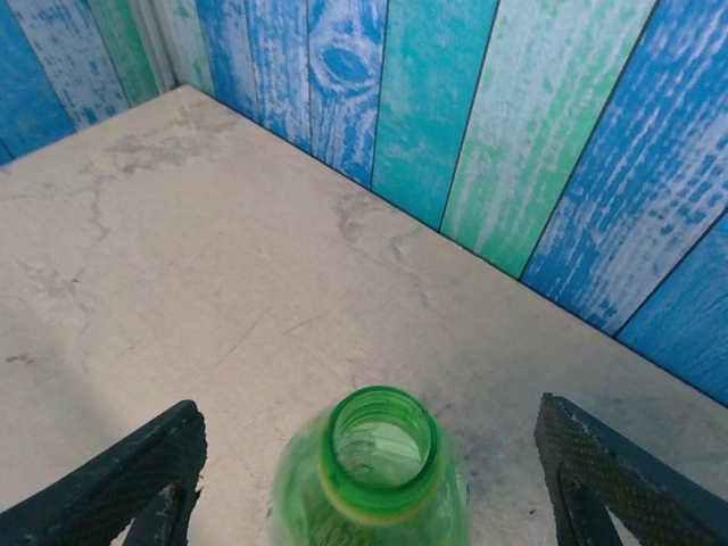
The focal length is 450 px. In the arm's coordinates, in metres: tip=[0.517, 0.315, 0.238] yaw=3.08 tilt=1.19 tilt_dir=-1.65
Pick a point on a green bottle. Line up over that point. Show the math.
Green bottle: pixel (375, 478)
Where the gripper would land: (368, 450)
Gap right in the image ≈ 0.002 m
Gap up in the image ≈ -0.007 m
Image right, in the arm's axes = (cos(yaw), sin(yaw)) = (cos(3.08), sin(3.08)) = (-0.998, 0.062)
Image up, in the arm's axes = (-sin(yaw), cos(yaw)) = (-0.062, -0.998)
Move = gap right × image right + gap up × image up = 0.002 × (-0.998, 0.062) + (-0.007) × (-0.062, -0.998) = (-0.002, 0.007) m
New position = tip + move = (0.517, 0.315) + (-0.002, 0.007) = (0.515, 0.322) m
Distance to move = √((-0.002)² + 0.007²) = 0.007 m
Already lined up (within 0.02 m)? 0.007 < 0.02, so yes
